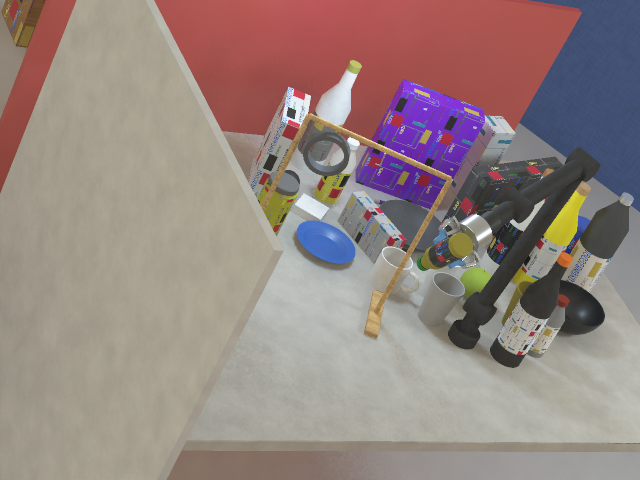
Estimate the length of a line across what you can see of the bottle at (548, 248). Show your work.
Real size ≈ 24.4 cm
Edges: (527, 280), (584, 199)
Size in the image = √((584 - 527)² + (280 - 199)²) = 99 px
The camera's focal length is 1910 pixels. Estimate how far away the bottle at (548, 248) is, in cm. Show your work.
Depth = focal length × real size / size in the image = 1910 × 24.4 / 99 = 470.7 cm
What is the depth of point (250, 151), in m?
4.520
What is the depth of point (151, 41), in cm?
381.1
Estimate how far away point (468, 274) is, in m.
4.379
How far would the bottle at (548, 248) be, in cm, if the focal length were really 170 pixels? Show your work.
Depth = focal length × real size / size in the image = 170 × 24.4 / 99 = 41.9 cm
